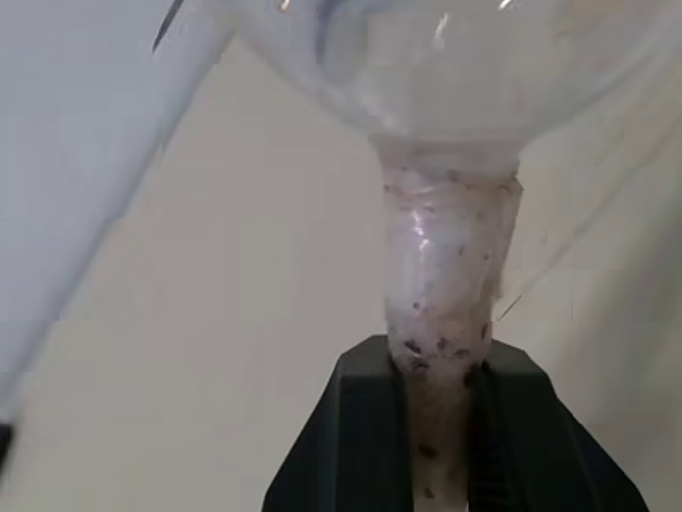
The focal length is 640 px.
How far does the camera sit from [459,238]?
71 mm

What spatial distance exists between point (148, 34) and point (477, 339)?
0.426 m

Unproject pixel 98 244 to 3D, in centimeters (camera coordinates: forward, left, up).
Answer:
(50.0, 18.7, 0.8)

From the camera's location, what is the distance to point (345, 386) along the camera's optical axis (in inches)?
2.95

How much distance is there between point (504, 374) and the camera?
0.077 m

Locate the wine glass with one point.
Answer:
(446, 254)

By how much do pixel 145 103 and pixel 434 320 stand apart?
43.5cm

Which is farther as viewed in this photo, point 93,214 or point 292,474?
point 93,214

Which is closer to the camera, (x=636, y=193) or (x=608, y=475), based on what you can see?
(x=608, y=475)

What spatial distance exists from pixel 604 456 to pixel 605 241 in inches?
3.73

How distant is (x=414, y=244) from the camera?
0.072m

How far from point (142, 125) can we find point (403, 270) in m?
0.437

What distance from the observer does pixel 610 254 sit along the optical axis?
0.486 ft

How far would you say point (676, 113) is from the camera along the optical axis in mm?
152

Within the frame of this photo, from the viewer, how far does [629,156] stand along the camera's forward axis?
15.5cm

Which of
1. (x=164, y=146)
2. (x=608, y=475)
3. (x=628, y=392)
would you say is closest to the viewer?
(x=608, y=475)

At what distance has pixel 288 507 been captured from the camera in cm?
6.3

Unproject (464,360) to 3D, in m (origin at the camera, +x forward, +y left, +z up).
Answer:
(0.077, -0.015, -0.013)
